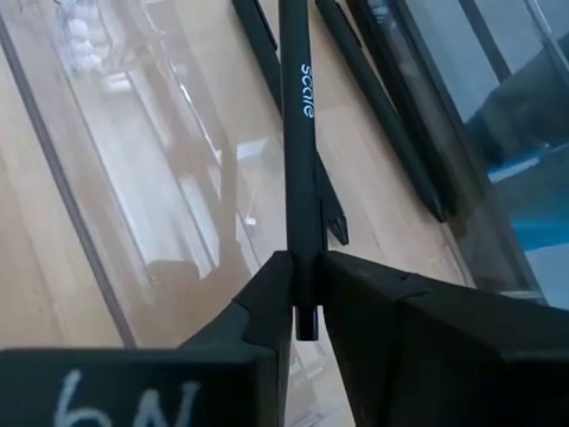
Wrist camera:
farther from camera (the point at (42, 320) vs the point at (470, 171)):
point at (470, 171)
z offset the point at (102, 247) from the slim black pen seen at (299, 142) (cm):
4.5
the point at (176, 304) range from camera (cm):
16.6
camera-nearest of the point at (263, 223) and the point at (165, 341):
point at (165, 341)
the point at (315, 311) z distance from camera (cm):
10.5
